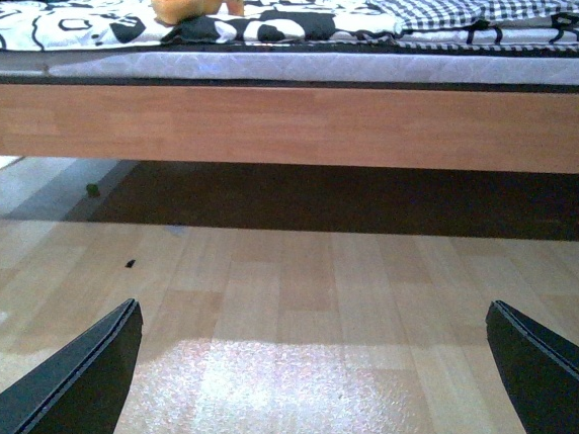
How far is the surface at (44,396) located from the surface at (203,346)?

77.0 centimeters.

Tell me the distance from the viewpoint to the surface at (195,259).

103.3 centimeters.

Distance of the surface at (262,312) from the lens?

86.8 centimeters.

Which object lies further away from the lens, the surface at (541,344) or the surface at (132,84)?

The surface at (132,84).

